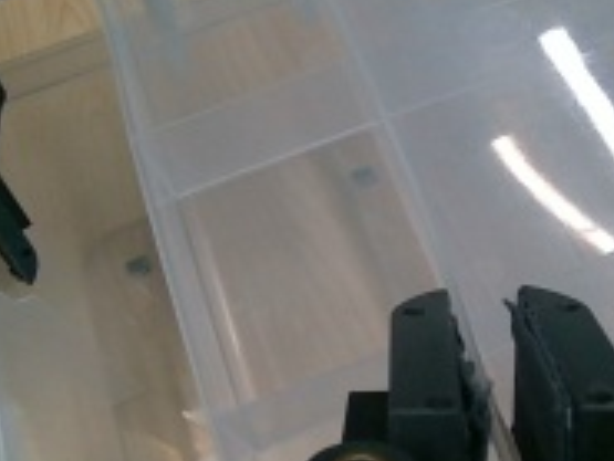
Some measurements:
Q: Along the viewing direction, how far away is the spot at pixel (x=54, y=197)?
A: Maybe 40.6 cm.
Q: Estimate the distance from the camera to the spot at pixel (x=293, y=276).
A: Approximately 34.3 cm.
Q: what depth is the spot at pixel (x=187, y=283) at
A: The spot at pixel (x=187, y=283) sits about 35.1 cm away.
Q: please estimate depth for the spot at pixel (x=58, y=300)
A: It's roughly 37.0 cm from the lens.
